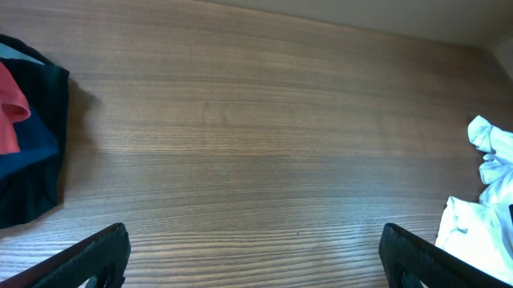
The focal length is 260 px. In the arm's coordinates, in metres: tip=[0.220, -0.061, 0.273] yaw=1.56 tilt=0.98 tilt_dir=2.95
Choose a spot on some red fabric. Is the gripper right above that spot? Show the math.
Red fabric: pixel (14, 111)
Where the gripper would land: (198, 270)
Gap right in the picture ≈ -0.207 m
Gap up in the picture ≈ 0.135 m
Picture right, in the arm's axes = (cos(yaw), sin(yaw)) = (cos(1.56), sin(1.56)) = (0.011, 1.000)
Picture up, in the arm's axes = (-sin(yaw), cos(yaw)) = (-1.000, 0.011)
Move = gap right · picture right + gap up · picture up = -0.207 · (0.011, 1.000) + 0.135 · (-1.000, 0.011) = (-0.137, -0.206) m
Target = tip + move = (0.220, -0.061) + (-0.137, -0.206) = (0.083, -0.267) m
Distance to move = √((-0.137)² + (-0.206)²) = 0.247 m
Lined up (within 0.02 m)? 0.247 ≥ 0.02, so no
